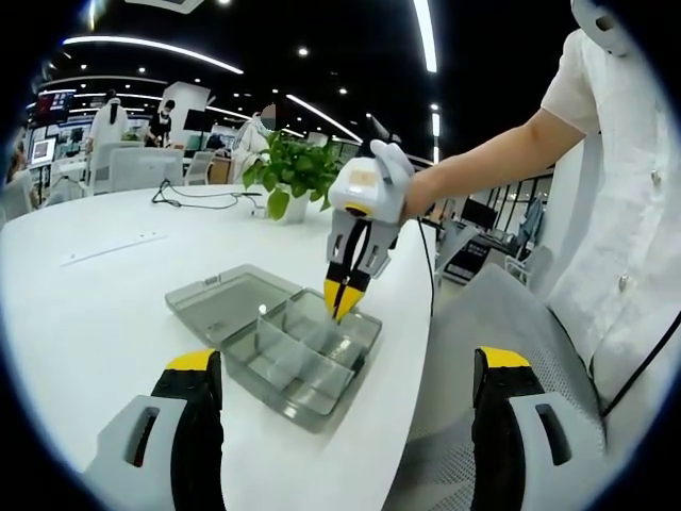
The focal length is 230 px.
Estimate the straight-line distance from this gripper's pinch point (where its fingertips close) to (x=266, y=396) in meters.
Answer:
0.108

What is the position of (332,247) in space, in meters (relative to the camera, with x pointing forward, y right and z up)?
(0.267, -0.015, 0.008)

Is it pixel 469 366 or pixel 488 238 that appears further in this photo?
pixel 488 238

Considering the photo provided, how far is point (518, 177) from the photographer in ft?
0.779

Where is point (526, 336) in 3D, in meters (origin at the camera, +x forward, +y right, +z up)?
(0.183, 0.209, -0.095)

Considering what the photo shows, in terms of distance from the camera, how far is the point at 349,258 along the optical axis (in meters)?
0.269

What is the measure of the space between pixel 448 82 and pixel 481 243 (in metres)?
2.639

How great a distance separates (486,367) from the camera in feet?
0.250

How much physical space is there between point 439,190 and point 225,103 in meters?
6.001

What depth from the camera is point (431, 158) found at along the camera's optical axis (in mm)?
5192

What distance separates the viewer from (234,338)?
0.189 meters

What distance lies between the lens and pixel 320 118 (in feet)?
16.190

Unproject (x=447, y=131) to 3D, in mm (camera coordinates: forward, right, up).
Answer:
(4117, 2287, 2759)

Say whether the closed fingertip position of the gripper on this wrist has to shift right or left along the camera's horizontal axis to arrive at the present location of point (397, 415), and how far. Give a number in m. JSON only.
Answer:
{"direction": "right", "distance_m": 0.052}

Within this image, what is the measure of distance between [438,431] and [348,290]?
197 mm

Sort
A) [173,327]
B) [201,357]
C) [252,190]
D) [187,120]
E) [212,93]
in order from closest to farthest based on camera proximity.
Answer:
[201,357]
[173,327]
[252,190]
[187,120]
[212,93]

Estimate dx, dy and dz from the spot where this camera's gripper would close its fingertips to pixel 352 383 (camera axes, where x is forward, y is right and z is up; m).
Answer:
(0.108, 0.005, -0.087)

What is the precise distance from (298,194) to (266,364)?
56.4cm

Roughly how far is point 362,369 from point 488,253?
295.8 centimetres

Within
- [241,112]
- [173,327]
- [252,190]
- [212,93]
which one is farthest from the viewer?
[241,112]

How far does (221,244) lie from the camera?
44.8 cm

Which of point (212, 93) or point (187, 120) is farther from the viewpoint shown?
point (212, 93)

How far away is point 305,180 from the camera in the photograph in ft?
2.186

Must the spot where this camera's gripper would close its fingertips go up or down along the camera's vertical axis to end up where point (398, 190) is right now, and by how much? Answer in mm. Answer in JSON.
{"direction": "up", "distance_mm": 119}

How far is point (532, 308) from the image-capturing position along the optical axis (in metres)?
0.203

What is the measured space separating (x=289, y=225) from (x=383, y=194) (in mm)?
566

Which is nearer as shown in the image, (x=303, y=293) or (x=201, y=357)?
(x=201, y=357)
